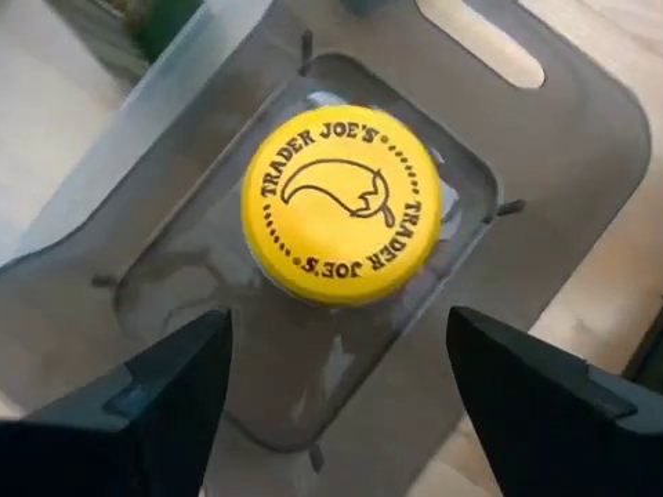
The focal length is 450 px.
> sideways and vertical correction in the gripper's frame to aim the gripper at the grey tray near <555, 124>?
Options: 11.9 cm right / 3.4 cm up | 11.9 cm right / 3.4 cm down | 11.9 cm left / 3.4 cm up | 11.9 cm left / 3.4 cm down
11.9 cm right / 3.4 cm up
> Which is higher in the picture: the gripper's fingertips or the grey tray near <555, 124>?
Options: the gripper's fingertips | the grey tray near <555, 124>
the grey tray near <555, 124>
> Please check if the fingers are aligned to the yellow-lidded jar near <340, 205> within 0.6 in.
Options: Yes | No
No
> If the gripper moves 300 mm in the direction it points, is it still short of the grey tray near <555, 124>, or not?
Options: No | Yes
No
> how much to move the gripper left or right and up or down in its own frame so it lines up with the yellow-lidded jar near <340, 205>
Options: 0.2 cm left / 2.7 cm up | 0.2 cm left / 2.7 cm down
0.2 cm left / 2.7 cm up
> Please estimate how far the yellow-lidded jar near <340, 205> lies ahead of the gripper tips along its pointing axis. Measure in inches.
0.4 in.
